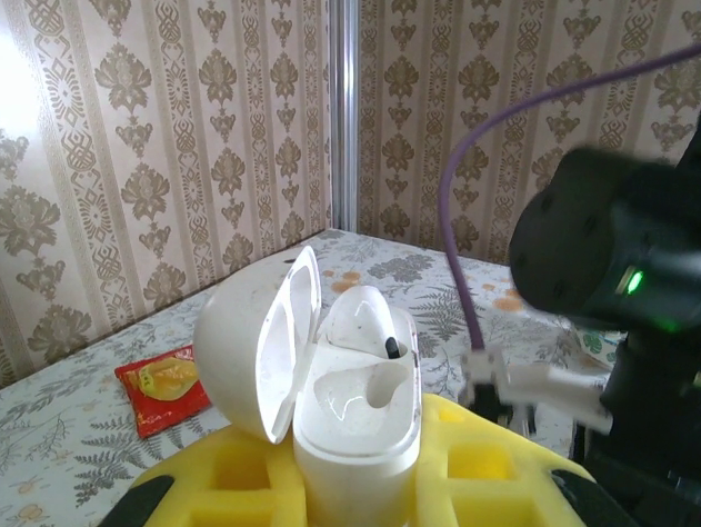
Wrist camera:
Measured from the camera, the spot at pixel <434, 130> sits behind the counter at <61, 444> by 399 mm.
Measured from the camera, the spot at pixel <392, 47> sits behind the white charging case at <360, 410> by 700 mm.
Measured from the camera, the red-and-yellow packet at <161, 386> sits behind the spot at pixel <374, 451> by 364 mm.
